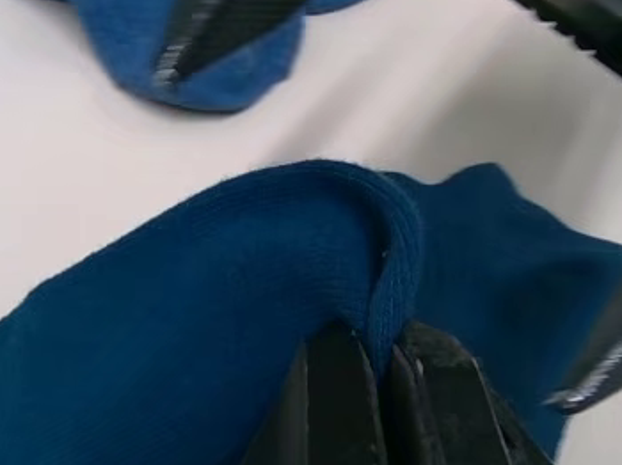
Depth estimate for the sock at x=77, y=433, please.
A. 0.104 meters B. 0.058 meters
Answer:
A
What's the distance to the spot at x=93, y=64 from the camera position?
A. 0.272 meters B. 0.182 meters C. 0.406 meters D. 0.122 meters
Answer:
A
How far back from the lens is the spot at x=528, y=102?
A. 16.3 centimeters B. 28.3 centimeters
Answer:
B
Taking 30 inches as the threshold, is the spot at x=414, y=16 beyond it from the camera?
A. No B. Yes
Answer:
A
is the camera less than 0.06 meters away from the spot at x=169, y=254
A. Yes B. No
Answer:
B
